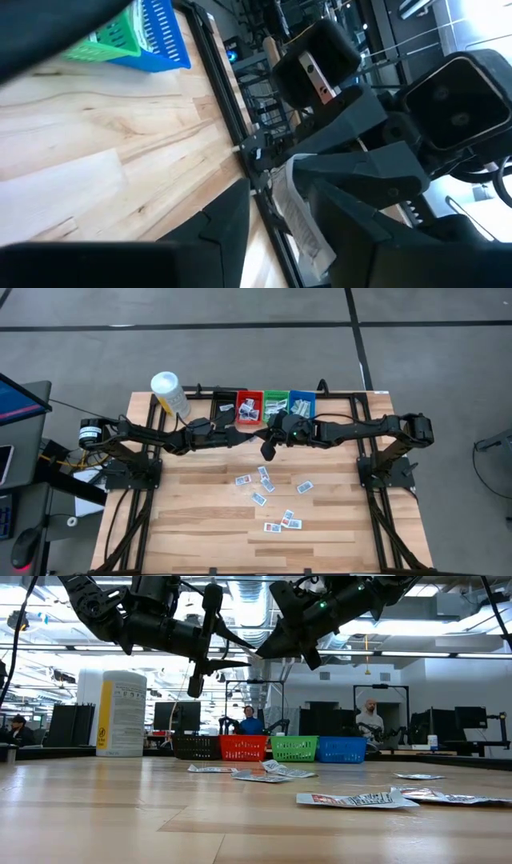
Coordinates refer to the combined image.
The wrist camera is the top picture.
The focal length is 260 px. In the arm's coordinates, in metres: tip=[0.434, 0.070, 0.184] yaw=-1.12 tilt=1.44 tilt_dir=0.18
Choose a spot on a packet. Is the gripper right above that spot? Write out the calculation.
Packet: pixel (304, 224)
Spot straight below the gripper: (282, 191)
Offset right in the picture ~ 0.006 m
Offset up in the picture ~ -0.014 m
Picture right, in the arm's axes = (cos(yaw), sin(yaw)) = (cos(-1.12), sin(-1.12)) = (0.436, -0.900)
Picture up, in the arm's axes = (-sin(yaw), cos(yaw)) = (0.900, 0.436)
Move = offset right * picture right + offset up * picture up = 0.006 * (0.436, -0.900) + (-0.014) * (0.900, 0.436) = (-0.010, -0.012) m
Goal = tip + move = (0.434, 0.070) + (-0.010, -0.012) = (0.424, 0.058) m
Length of the move = sqrt((-0.010)**2 + (-0.012)**2) = 0.016 m
Lined up (within 0.02 m)? 0.016 < 0.02, so yes
